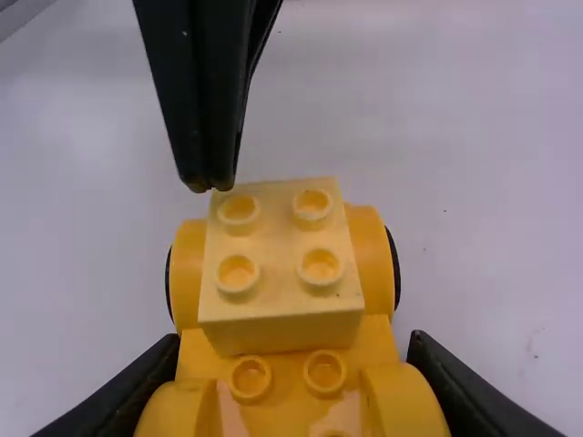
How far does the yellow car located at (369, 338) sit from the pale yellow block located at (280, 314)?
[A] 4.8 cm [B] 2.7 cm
B
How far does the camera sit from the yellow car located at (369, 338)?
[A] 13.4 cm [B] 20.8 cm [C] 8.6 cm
C
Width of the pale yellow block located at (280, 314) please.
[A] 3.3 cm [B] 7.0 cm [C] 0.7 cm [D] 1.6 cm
A
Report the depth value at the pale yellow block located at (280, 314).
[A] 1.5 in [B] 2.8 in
B
